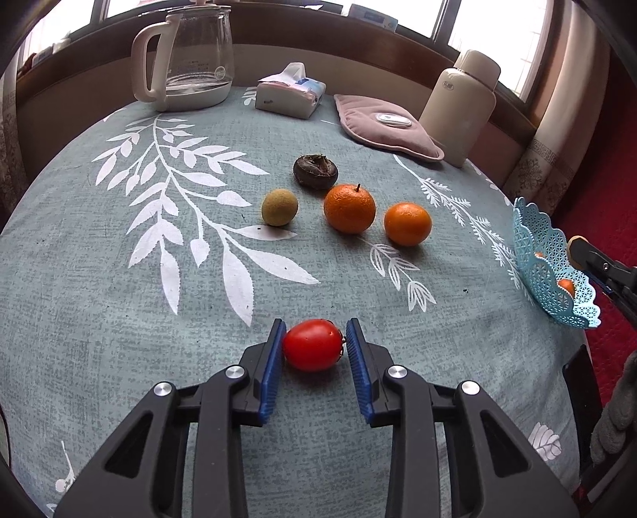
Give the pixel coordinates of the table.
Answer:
(120, 319)

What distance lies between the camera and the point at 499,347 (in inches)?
5.99

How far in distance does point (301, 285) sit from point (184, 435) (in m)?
0.109

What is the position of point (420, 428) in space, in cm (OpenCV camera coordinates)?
(2.8, 4.5, 5.1)

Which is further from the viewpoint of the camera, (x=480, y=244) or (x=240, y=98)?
(x=240, y=98)

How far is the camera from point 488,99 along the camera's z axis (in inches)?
11.27

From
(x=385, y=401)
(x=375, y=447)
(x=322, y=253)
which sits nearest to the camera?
(x=385, y=401)

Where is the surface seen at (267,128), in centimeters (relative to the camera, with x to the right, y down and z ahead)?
(-6.1, -16.9, 27.2)

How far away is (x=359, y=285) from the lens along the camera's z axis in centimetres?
16.1

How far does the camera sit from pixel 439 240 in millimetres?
218

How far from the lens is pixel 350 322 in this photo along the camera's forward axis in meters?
0.119

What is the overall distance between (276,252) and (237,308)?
0.160ft

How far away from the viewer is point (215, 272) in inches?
5.54

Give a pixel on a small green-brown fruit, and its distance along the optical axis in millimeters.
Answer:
[280, 207], 166 millimeters

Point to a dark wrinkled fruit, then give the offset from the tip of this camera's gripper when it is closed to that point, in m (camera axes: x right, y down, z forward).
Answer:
(315, 171), offset (0.000, -0.114, 0.074)

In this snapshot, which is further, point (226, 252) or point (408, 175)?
point (408, 175)

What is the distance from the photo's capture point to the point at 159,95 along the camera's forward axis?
10.01 inches

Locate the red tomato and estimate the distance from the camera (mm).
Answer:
(313, 345), 105 mm

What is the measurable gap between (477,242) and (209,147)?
31.6 centimetres

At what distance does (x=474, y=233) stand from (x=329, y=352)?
0.803 feet

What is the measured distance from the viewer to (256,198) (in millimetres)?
192
